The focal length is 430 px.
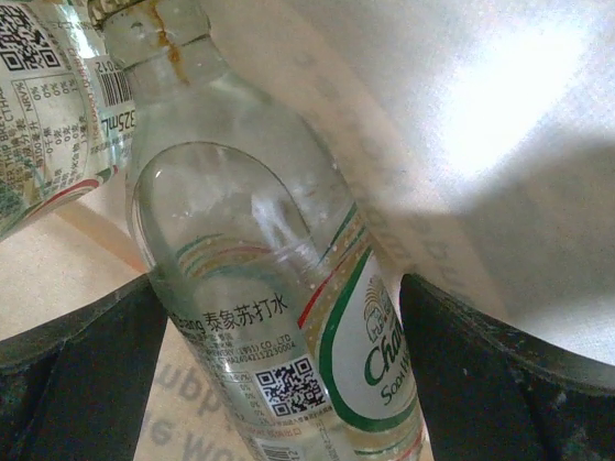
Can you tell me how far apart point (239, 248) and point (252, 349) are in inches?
1.03

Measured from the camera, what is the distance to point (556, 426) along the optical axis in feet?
0.218

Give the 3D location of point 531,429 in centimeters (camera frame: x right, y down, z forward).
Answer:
(3.7, 3.3, 7.3)

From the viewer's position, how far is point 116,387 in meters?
0.104

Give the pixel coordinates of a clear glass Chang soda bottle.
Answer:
(259, 294)

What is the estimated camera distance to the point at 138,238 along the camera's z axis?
0.114 m

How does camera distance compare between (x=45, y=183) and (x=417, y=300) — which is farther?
(x=417, y=300)

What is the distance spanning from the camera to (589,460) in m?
0.061

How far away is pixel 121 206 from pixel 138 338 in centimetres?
6.5

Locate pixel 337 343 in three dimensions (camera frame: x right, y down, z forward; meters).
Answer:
(0.008, 0.029, 0.111)

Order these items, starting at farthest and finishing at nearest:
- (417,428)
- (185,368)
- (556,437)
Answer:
1. (185,368)
2. (417,428)
3. (556,437)

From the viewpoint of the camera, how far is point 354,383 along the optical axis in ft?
0.378

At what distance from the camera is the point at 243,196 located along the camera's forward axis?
10.4 centimetres

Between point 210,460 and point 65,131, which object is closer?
point 65,131

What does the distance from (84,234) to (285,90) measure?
0.105 m

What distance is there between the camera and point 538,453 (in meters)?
0.071

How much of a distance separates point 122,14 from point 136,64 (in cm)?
1.2

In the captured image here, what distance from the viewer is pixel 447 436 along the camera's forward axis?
0.361 feet
